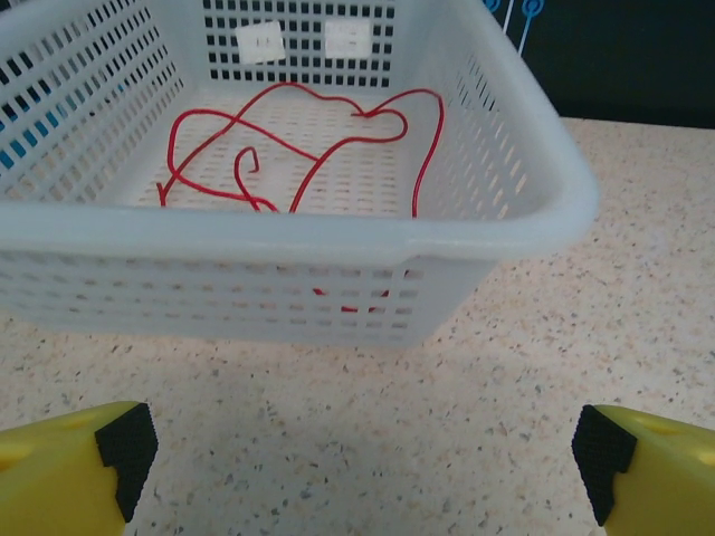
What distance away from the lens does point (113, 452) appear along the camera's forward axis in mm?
81

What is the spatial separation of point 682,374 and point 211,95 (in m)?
0.401

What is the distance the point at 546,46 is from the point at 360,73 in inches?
6.75

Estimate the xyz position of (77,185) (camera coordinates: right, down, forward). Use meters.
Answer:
(-0.163, -0.047, 0.251)

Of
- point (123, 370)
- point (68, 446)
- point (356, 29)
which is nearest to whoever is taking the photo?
point (68, 446)

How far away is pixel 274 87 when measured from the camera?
0.368 m

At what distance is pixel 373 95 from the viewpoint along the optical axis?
39.6 centimetres

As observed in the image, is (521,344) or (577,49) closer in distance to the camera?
(521,344)

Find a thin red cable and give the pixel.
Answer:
(326,154)

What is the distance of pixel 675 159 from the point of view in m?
0.359

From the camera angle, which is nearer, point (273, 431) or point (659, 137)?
point (273, 431)

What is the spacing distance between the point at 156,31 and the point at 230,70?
65 mm

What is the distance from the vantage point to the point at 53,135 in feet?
0.780

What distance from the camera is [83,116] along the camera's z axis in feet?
0.857

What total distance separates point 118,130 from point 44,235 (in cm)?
21.3

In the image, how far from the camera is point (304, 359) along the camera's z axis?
20.8 centimetres

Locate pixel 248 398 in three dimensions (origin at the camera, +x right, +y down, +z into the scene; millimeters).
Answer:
(-48, 58, 192)

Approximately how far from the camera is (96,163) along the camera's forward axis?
0.267 meters
